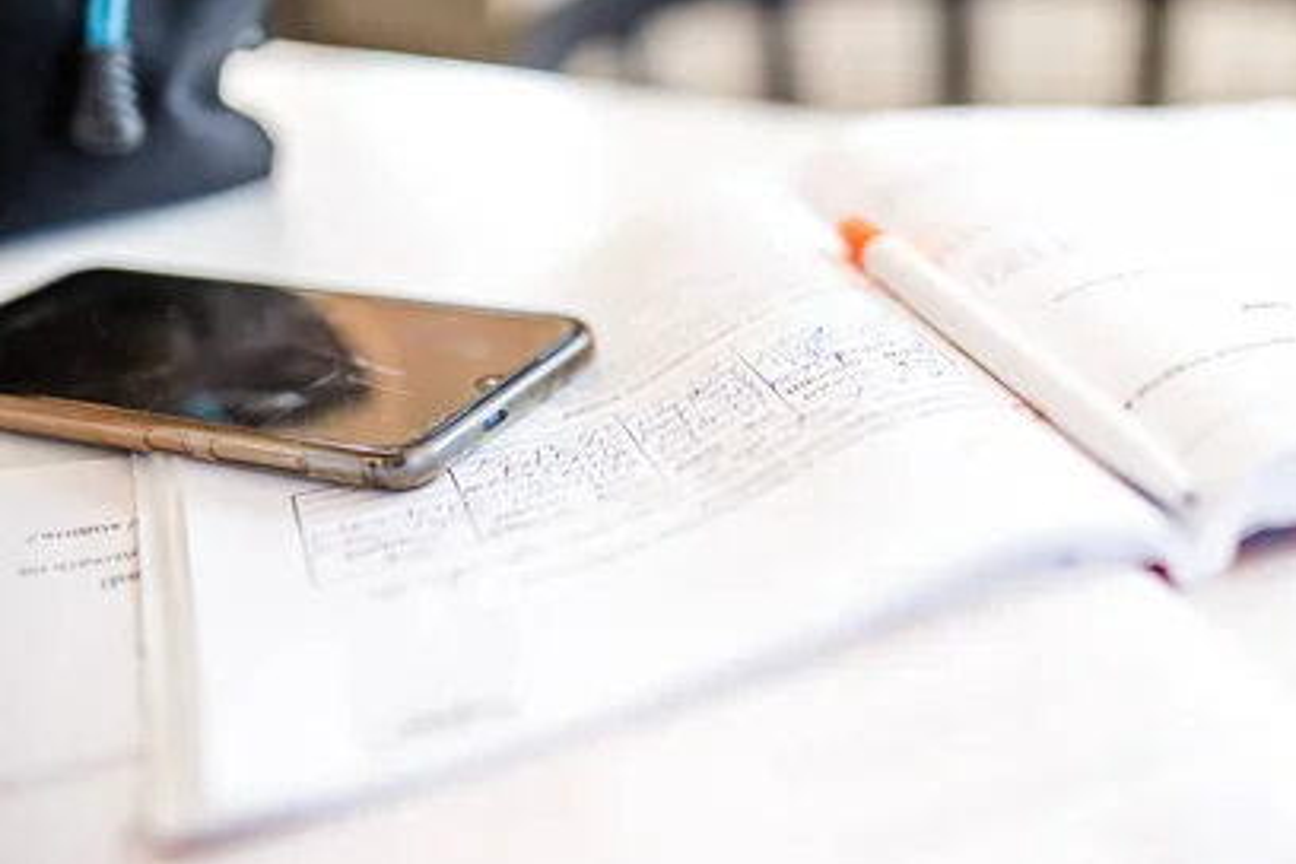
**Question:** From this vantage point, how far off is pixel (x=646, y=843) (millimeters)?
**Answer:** That's 422 millimeters.

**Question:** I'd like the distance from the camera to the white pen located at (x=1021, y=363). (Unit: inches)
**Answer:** Estimated at 21.0 inches.

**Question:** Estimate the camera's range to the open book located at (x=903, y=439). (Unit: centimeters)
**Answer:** The open book located at (x=903, y=439) sits about 49.9 centimeters away.

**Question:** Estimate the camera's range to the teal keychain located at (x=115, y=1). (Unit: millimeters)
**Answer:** The camera is 679 millimeters from the teal keychain located at (x=115, y=1).

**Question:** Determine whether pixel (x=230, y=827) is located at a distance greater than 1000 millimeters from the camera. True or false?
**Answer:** False

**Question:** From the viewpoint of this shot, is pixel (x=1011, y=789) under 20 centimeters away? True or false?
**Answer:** False

